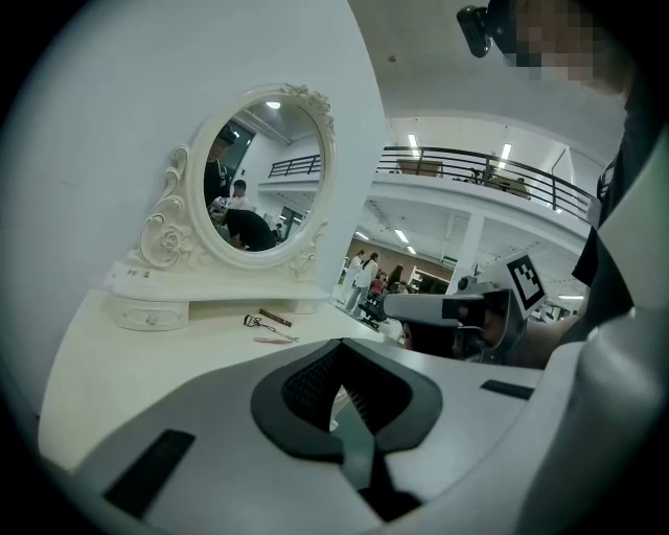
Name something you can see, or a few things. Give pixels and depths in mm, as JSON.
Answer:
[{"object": "curler", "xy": [259, 324], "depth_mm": 451}]

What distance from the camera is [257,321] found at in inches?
18.28

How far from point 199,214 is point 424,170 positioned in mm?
3521

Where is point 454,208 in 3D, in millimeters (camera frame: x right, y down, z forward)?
(1914, -928, 2148)

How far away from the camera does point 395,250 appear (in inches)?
206.19

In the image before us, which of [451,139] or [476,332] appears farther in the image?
[451,139]

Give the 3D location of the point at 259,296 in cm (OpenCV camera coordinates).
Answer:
(-24.1, 9.7, 46.4)

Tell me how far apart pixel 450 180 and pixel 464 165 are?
77.1 centimetres

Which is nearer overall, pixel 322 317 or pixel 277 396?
pixel 277 396

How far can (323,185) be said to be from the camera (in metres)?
0.664

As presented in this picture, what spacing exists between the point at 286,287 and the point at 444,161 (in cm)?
367.9

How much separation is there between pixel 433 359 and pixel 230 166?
0.599 metres

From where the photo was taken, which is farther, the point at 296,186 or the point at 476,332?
the point at 296,186

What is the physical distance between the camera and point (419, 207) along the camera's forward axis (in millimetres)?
2826

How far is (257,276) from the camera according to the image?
1.821 feet

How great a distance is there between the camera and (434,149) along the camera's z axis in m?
2.479

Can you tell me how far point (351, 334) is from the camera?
613 millimetres

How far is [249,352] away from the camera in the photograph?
1.082 ft
